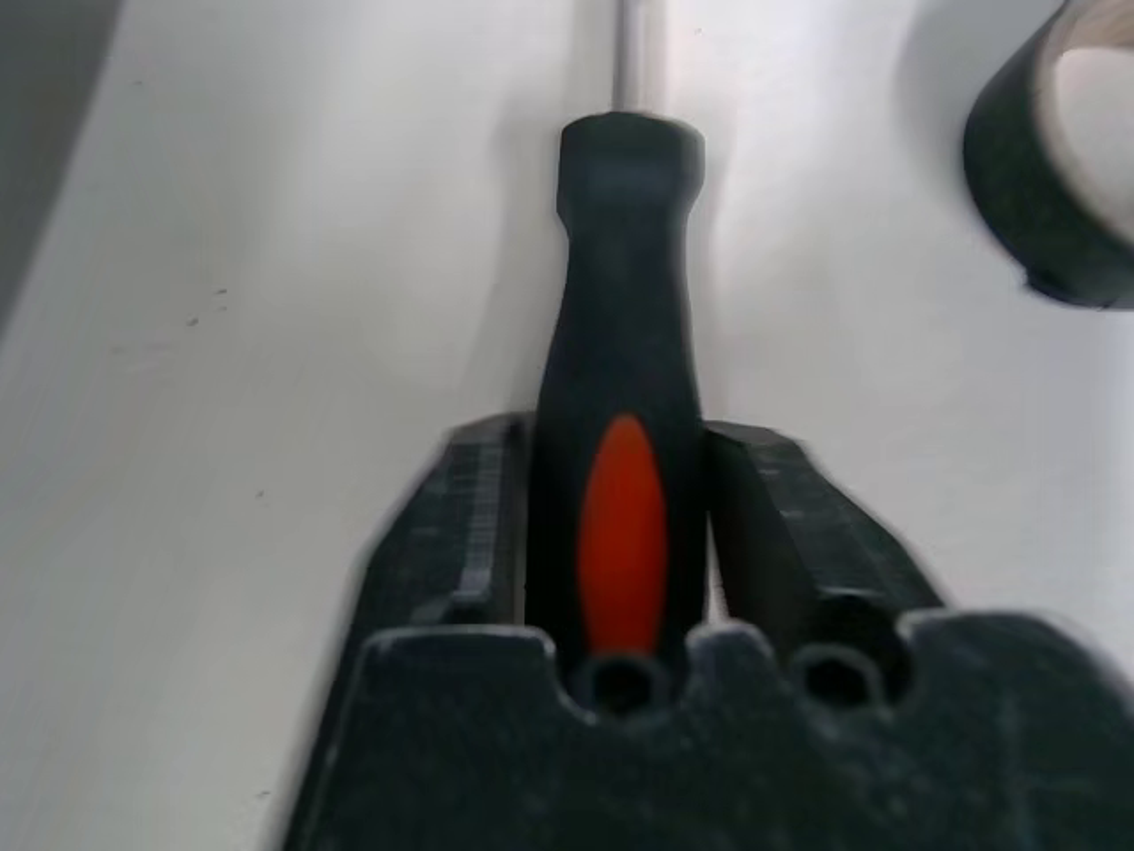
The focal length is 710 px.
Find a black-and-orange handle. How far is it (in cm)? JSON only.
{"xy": [615, 504], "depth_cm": 9.1}
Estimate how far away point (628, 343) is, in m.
0.102
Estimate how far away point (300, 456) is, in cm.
9.7
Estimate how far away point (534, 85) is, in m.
0.111
